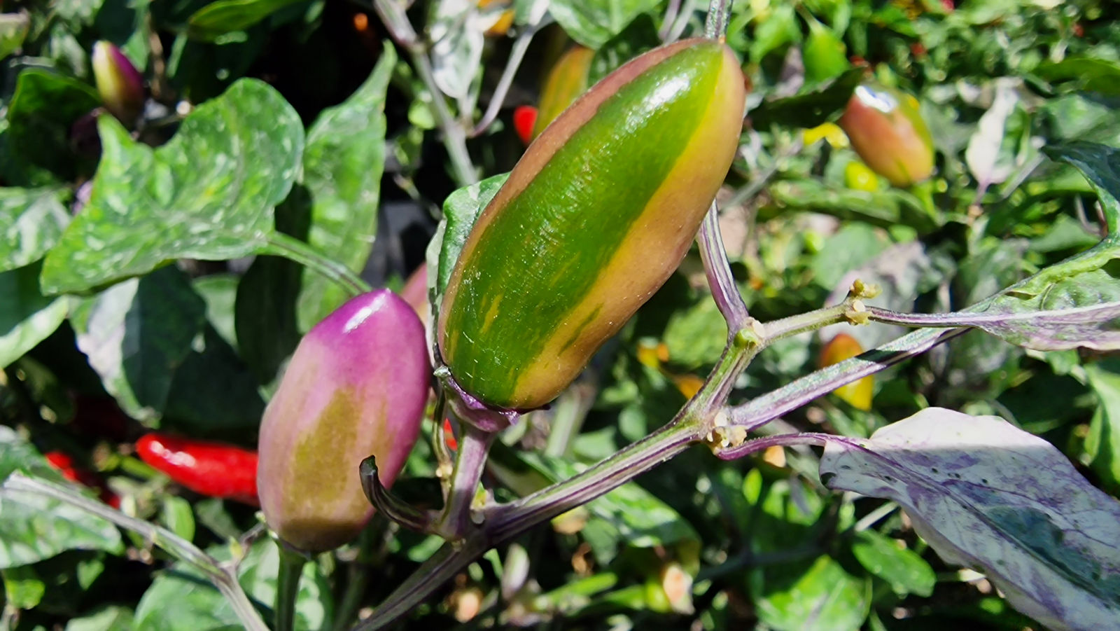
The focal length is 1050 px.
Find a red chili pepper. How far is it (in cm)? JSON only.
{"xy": [203, 465], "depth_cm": 18.5}
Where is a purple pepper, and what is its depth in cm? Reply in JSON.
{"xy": [343, 419], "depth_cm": 11.4}
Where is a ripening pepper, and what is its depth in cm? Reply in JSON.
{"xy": [591, 224], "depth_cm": 9.0}
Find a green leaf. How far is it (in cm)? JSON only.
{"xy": [344, 188], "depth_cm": 17.0}
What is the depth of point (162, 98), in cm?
21.2
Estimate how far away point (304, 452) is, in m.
0.116
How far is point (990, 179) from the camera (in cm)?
19.9
